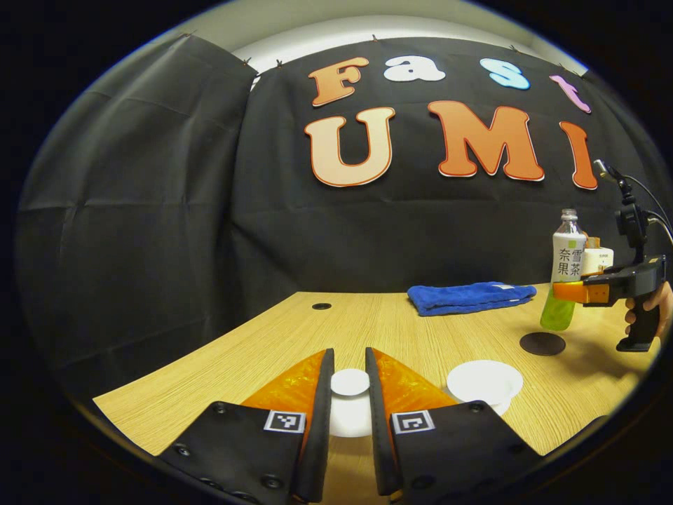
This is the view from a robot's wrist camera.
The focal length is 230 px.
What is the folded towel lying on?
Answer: The folded towel is lying on the wooden table.
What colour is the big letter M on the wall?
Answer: The big letter M is orange.
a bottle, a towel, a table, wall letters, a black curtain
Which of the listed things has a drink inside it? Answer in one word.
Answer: Bottle
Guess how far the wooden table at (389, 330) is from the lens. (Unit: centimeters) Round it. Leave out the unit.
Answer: 50
